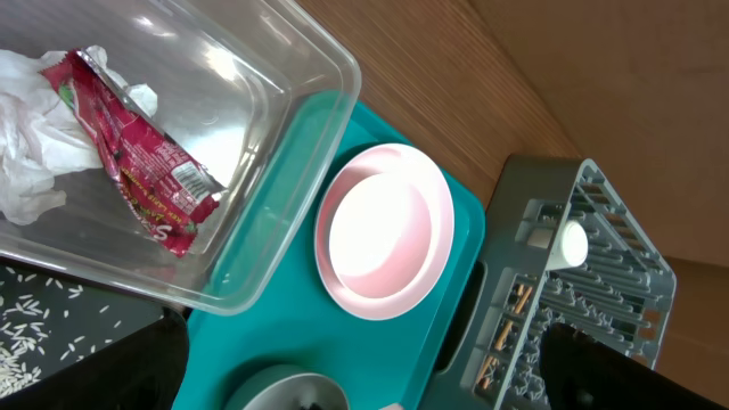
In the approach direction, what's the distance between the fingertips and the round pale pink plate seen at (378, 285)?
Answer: Still 25 centimeters.
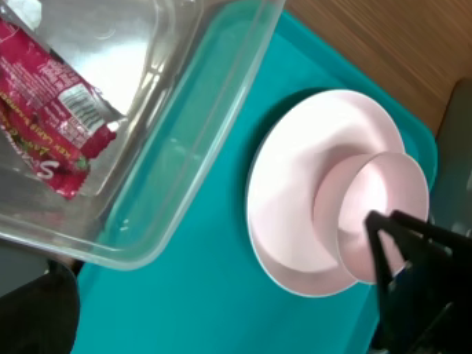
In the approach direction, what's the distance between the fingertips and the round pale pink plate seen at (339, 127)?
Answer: Still 31 centimeters.
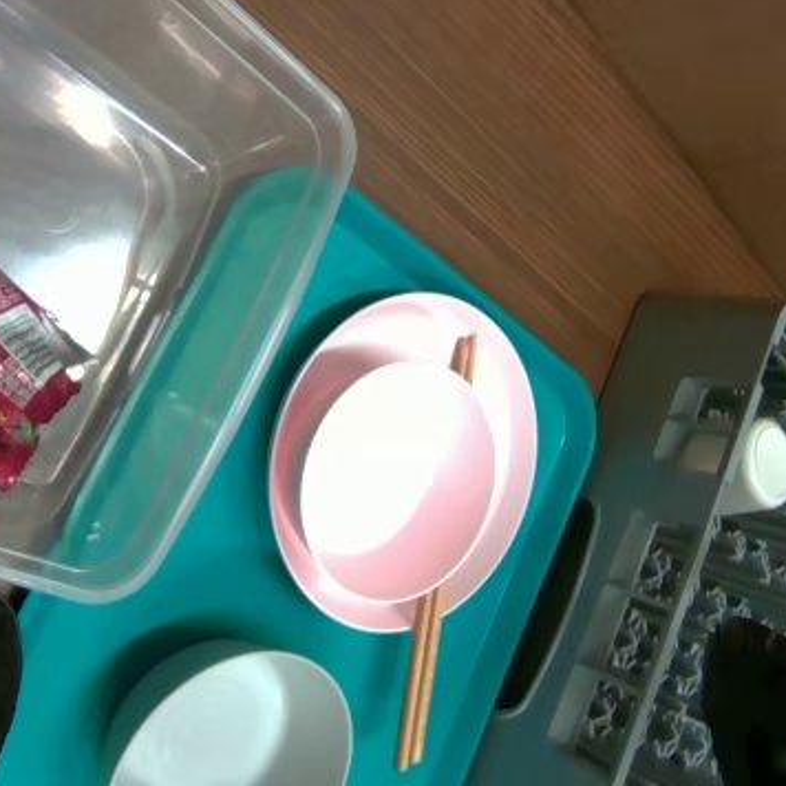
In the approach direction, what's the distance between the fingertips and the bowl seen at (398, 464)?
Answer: Still 27 centimeters.
